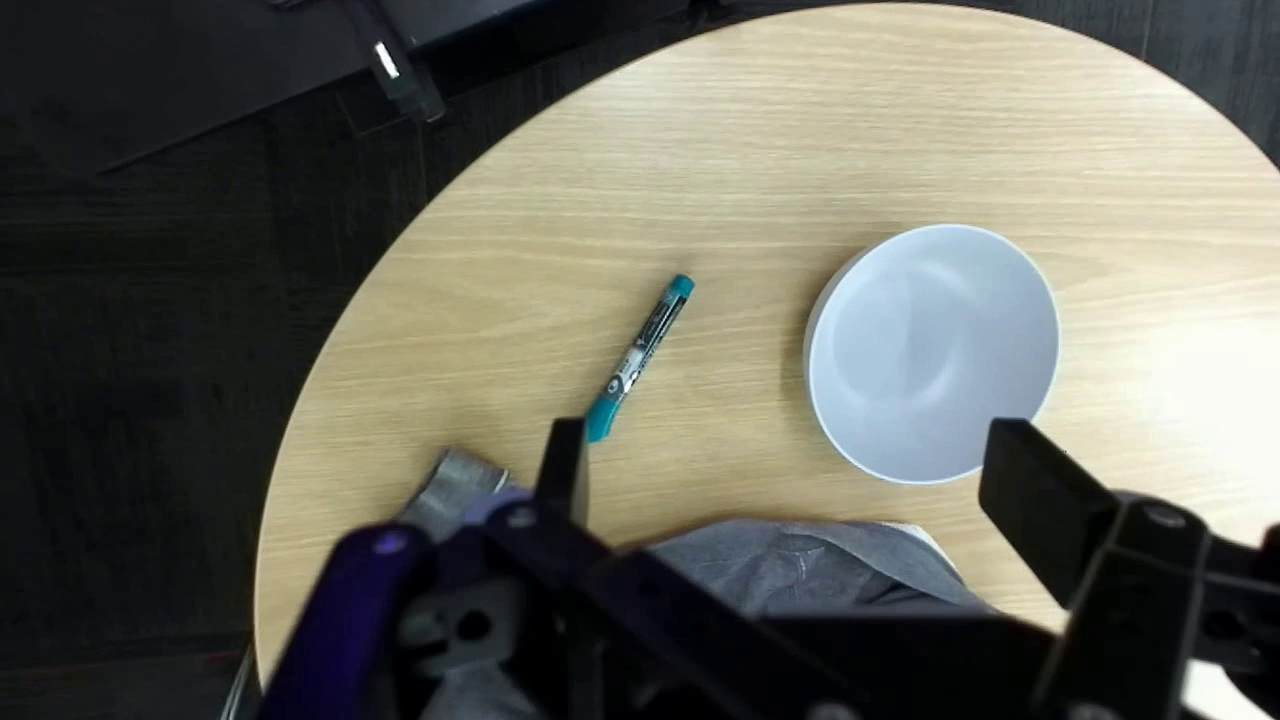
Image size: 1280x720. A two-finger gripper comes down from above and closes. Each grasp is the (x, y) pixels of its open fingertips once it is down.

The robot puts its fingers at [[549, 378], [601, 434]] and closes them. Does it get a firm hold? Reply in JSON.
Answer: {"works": false, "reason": "slips"}

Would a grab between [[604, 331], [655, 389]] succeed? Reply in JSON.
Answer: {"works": true}

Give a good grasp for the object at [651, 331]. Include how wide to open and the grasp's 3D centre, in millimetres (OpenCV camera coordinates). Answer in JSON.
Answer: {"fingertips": [[614, 337], [660, 362]], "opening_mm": 37, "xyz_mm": [-6, -9, 497]}

